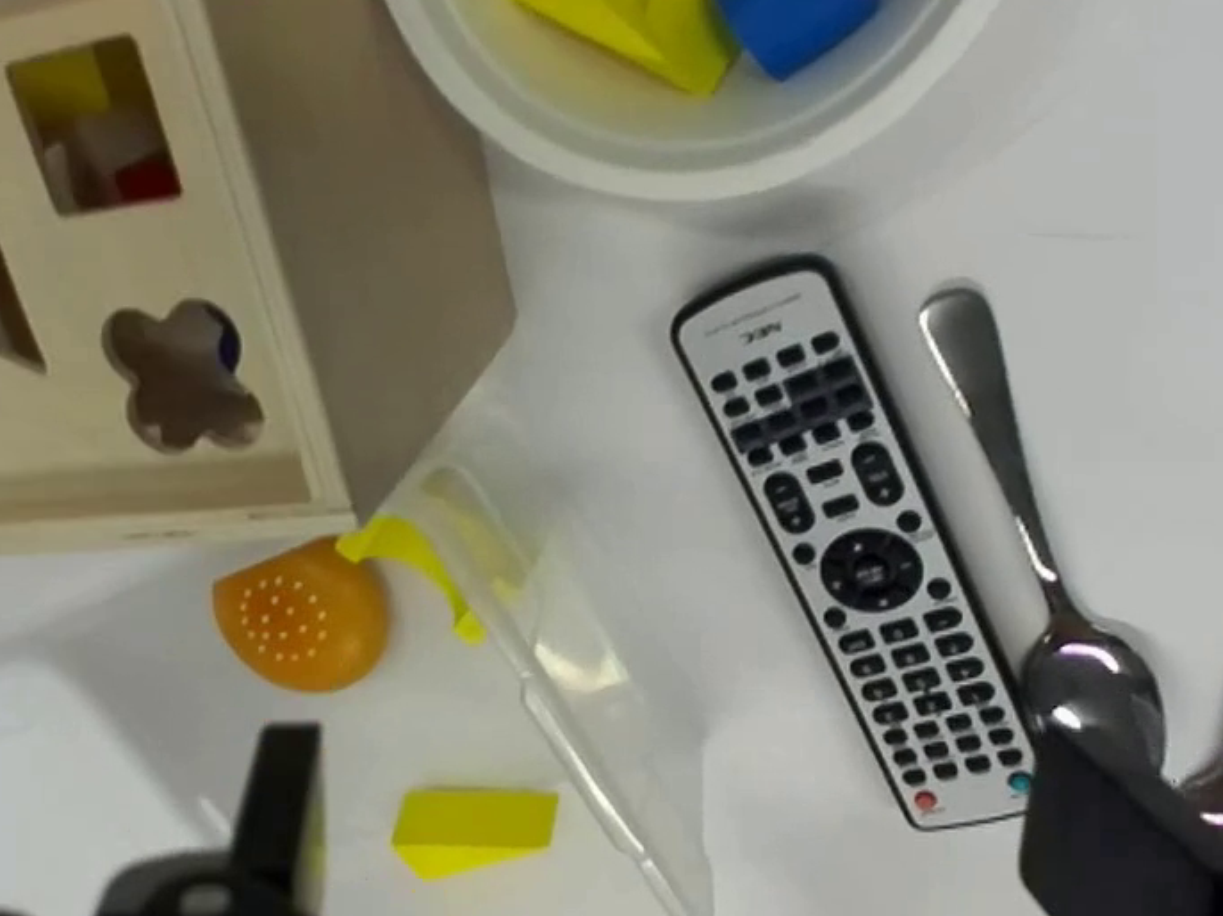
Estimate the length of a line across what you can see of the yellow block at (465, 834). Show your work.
Physical size: about 6.7 cm
Edge pixels: (393, 834), (553, 834)
Apparent size = 553 - 393 = 160 px
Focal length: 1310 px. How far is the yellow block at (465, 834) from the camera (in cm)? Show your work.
Distance = focal length * physical size / apparent size = 1310 * 6.7 / 160 = 54.9 cm
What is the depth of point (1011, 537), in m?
0.409
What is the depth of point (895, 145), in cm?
36.2
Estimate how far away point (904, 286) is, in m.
0.381
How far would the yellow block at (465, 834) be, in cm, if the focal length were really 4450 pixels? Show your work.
Distance = focal length * physical size / apparent size = 4450 * 6.7 / 160 = 186.3 cm
